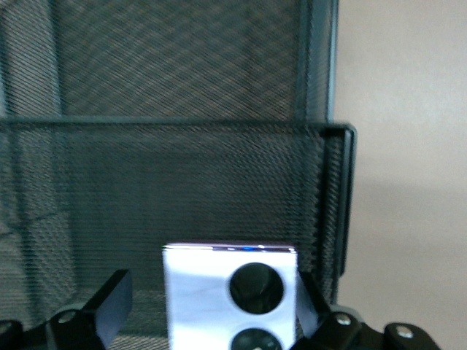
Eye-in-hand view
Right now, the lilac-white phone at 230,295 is 1.2 cm from the gripper tips.
